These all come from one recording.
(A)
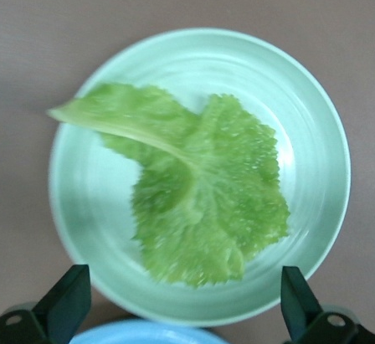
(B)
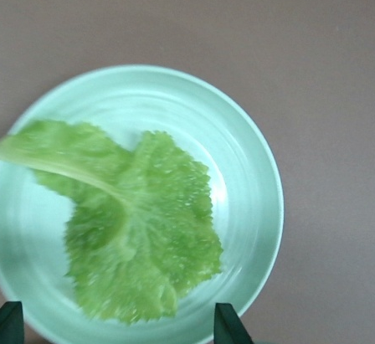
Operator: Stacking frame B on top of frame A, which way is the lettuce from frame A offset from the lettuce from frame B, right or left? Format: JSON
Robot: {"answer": "right"}
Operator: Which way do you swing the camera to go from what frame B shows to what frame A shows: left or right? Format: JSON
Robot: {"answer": "left"}
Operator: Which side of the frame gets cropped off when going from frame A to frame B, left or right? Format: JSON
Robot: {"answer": "left"}
